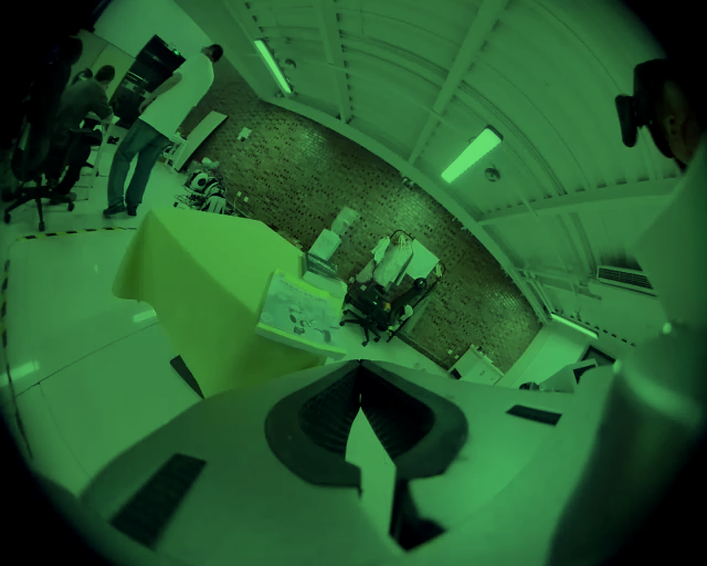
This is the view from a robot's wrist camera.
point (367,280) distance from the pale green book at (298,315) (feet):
7.2
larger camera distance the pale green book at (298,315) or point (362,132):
point (362,132)
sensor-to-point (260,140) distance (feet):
8.4
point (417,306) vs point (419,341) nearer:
point (417,306)
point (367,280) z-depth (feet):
8.3
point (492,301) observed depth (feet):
9.7
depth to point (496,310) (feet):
9.8
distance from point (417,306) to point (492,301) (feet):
6.3
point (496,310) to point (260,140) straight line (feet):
20.3
